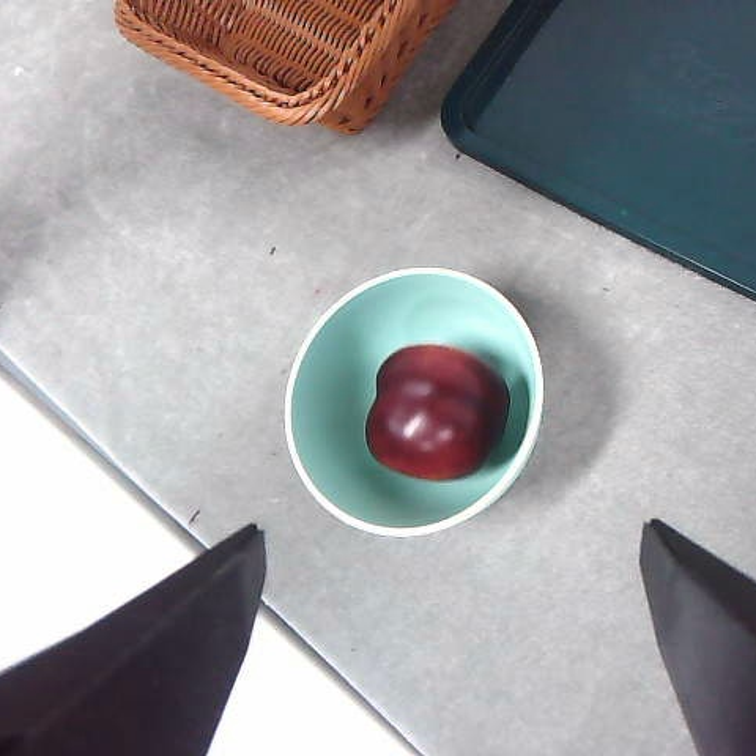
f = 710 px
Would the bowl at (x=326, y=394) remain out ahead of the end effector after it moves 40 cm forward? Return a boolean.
false

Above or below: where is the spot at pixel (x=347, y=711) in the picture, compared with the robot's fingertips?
below

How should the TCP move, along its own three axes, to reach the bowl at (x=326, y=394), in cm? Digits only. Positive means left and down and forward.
[6.2, 6.3, 21.9]

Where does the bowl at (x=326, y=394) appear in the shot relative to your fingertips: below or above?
above

